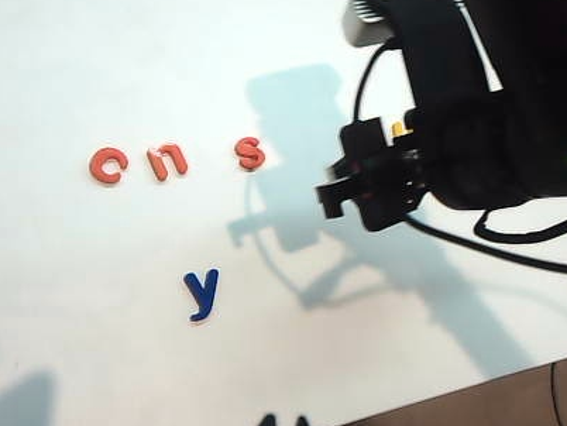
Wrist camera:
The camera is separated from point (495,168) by 0.289 m.
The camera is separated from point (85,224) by 0.427 m.
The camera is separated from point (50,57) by 0.449 m.
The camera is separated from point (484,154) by 0.292 m.
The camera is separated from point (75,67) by 0.453 m.
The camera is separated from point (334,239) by 0.484 m.
